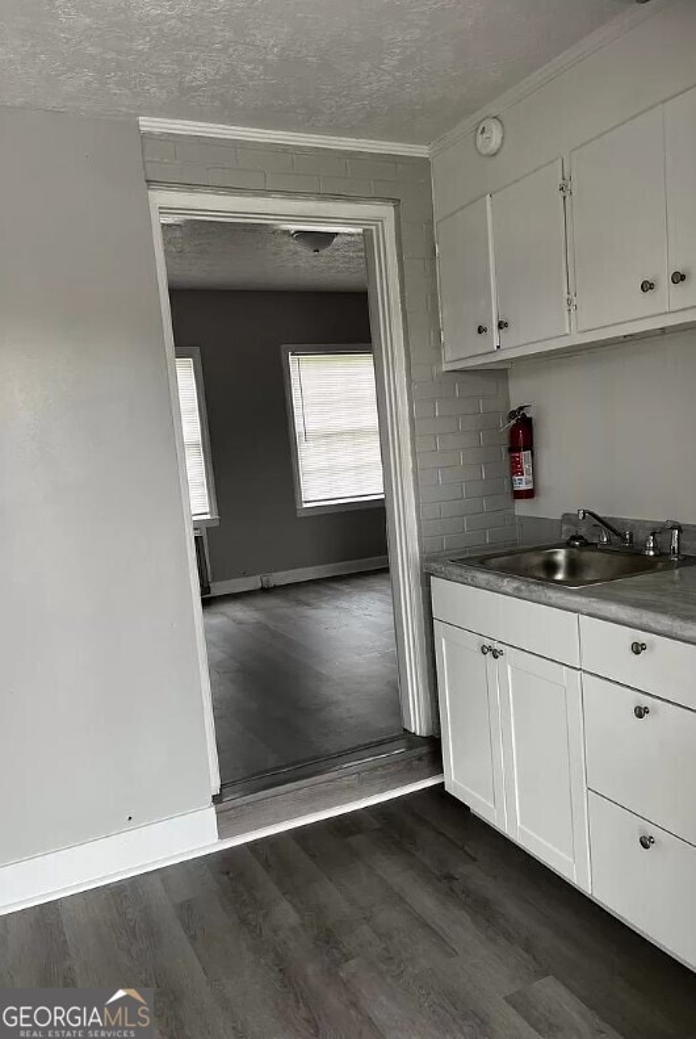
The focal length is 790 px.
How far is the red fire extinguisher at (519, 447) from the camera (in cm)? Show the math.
Endpoints: (519, 406), (522, 500)
Actual span ≈ 37.5 cm
Apparent span = √((522 − 519)² + (500 − 406)²) = 94 px
Depth = focal length × actual span ÷ apparent span = 790 × 37.5 ÷ 94 = 315.2 cm
